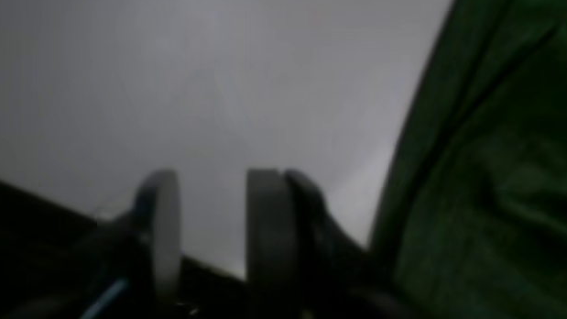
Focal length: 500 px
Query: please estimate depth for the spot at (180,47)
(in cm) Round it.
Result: The estimated depth of the spot at (180,47) from the camera is 19 cm.
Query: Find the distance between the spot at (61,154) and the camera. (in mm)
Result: From where the picture was taken, the spot at (61,154) is about 180 mm away.
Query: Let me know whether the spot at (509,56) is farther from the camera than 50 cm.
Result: No
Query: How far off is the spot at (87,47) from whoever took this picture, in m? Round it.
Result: The spot at (87,47) is at a depth of 0.19 m.
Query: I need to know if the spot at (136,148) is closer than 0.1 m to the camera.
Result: No
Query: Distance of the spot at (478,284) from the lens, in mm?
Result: Looking through the camera, the spot at (478,284) is about 184 mm away.
